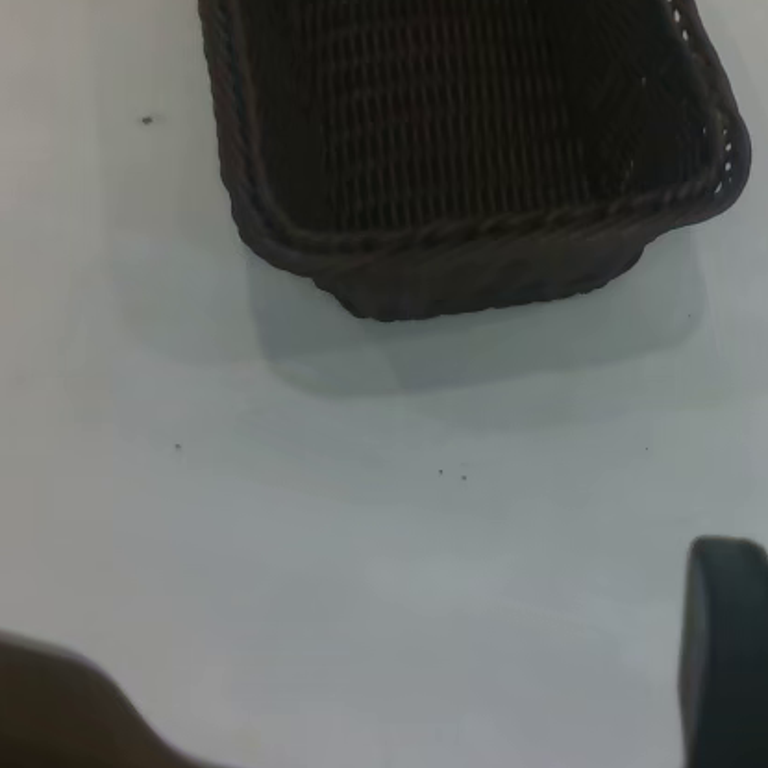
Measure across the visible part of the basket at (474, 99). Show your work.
Real span ≈ 18.8 cm
Edge pixels: (217, 114), (708, 43)
Apparent span = √((708 - 217)² + (114 - 43)²) = 496 px
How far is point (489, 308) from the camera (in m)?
0.490
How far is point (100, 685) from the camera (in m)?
0.405
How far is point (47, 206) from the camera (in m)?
0.502
